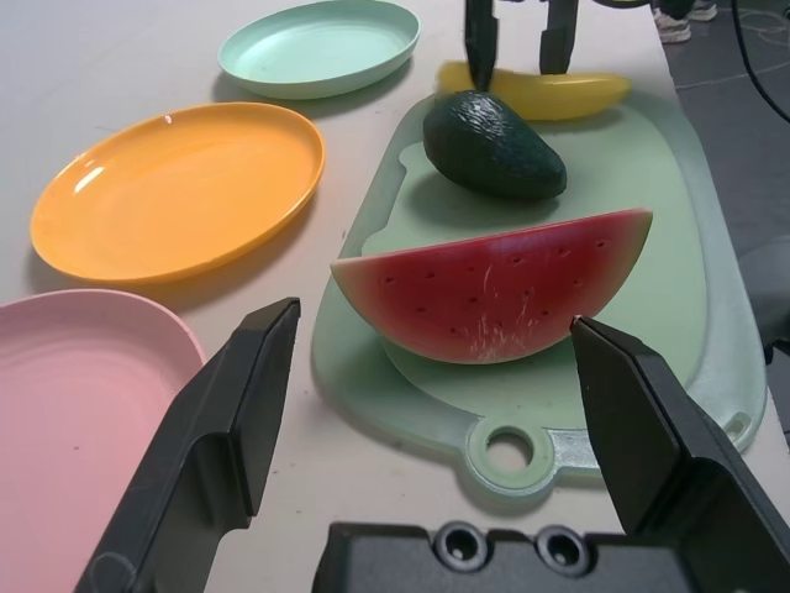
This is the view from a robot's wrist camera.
the watermelon estimated length	99 mm.
the watermelon range from camera	181 mm.
